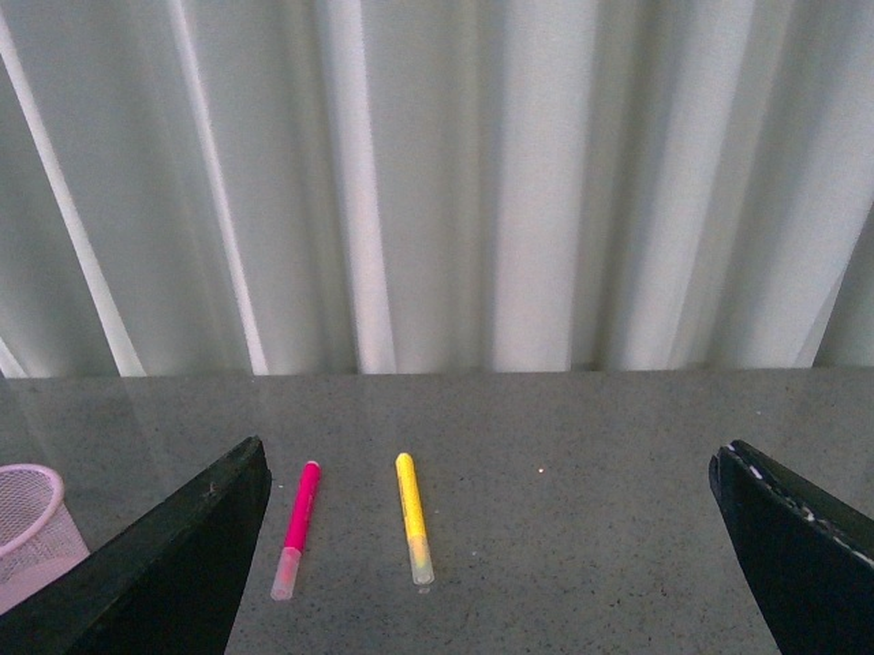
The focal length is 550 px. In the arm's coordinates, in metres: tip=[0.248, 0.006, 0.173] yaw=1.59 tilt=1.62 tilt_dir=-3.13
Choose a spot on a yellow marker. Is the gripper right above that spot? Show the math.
Yellow marker: pixel (411, 516)
Where the gripper would land: below the picture
Offset right in the picture: about -0.037 m
Offset up in the picture: about 0.253 m
Picture right, in the arm's axes = (cos(yaw), sin(yaw)) = (cos(1.59), sin(1.59)) = (-0.019, 1.000)
Picture up, in the arm's axes = (-sin(yaw), cos(yaw)) = (-1.000, -0.019)
Move = offset right * picture right + offset up * picture up = -0.037 * (-0.019, 1.000) + 0.253 * (-1.000, -0.019) = (-0.252, -0.042) m
Target = tip + move = (0.248, 0.006) + (-0.252, -0.042) = (-0.004, -0.036) m
Distance to move = sqrt((-0.252)^2 + (-0.042)^2) = 0.255 m
Lined up (within 0.02 m)? 0.255 >= 0.02, so no
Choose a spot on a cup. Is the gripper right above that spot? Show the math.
Cup: pixel (27, 532)
Where the gripper would land: below the picture
Offset right in the picture: about -0.259 m
Offset up in the picture: about 0.156 m
Picture right, in the arm's axes = (cos(yaw), sin(yaw)) = (cos(1.59), sin(1.59)) = (-0.019, 1.000)
Picture up, in the arm's axes = (-sin(yaw), cos(yaw)) = (-1.000, -0.019)
Move = offset right * picture right + offset up * picture up = -0.259 * (-0.019, 1.000) + 0.156 * (-1.000, -0.019) = (-0.151, -0.262) m
Target = tip + move = (0.248, 0.006) + (-0.151, -0.262) = (0.097, -0.256) m
Distance to move = sqrt((-0.151)^2 + (-0.262)^2) = 0.302 m
Lined up (within 0.02 m)? 0.302 >= 0.02, so no
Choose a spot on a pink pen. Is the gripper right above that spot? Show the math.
Pink pen: pixel (298, 527)
Where the gripper would land: below the picture
Offset right in the picture: about -0.129 m
Offset up in the picture: about 0.244 m
Picture right, in the arm's axes = (cos(yaw), sin(yaw)) = (cos(1.59), sin(1.59)) = (-0.019, 1.000)
Picture up, in the arm's axes = (-sin(yaw), cos(yaw)) = (-1.000, -0.019)
Move = offset right * picture right + offset up * picture up = -0.129 * (-0.019, 1.000) + 0.244 * (-1.000, -0.019) = (-0.242, -0.134) m
Target = tip + move = (0.248, 0.006) + (-0.242, -0.134) = (0.006, -0.128) m
Distance to move = sqrt((-0.242)^2 + (-0.134)^2) = 0.277 m
Lined up (within 0.02 m)? 0.277 >= 0.02, so no
